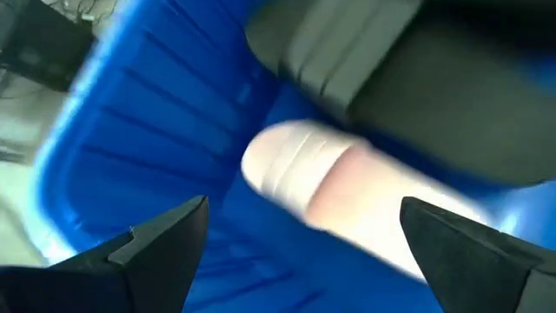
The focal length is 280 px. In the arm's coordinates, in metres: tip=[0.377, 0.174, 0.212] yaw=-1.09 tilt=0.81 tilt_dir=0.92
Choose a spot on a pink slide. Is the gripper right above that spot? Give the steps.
Pink slide: pixel (347, 188)
Going straight down, the gripper lands at: (367, 241)
Offset right in the image ≈ -0.012 m
Offset up in the image ≈ 0.048 m
Image right, in the arm's axes = (cos(yaw), sin(yaw)) = (cos(-1.09), sin(-1.09)) = (0.462, -0.887)
Image up, in the arm's axes = (-sin(yaw), cos(yaw)) = (0.887, 0.462)
Move = offset right × image right + offset up × image up = -0.012 × (0.462, -0.887) + 0.048 × (0.887, 0.462) = (0.037, 0.033) m
Target = tip + move = (0.377, 0.174) + (0.037, 0.033) = (0.414, 0.207) m
Length of the move = √(0.037² + 0.033²) = 0.050 m
Lined up (within 0.02 m)? 0.050 ≥ 0.02, so no
